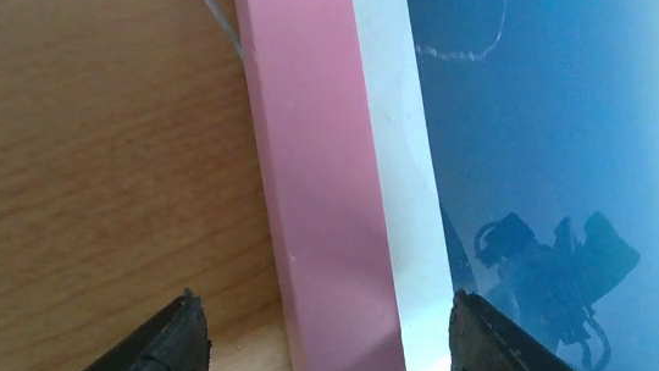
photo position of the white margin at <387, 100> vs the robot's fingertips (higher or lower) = higher
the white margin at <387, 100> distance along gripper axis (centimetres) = 3.7
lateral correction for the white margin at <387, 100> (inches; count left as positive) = -0.5
